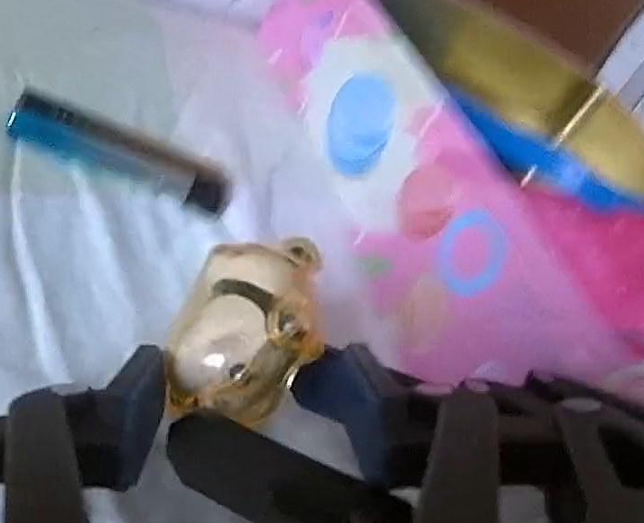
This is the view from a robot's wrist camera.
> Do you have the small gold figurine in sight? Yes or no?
Yes.
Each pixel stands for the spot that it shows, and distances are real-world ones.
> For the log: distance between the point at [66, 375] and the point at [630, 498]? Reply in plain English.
13.6 centimetres or so.
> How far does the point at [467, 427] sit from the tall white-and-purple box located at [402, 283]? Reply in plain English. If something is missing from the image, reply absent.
absent
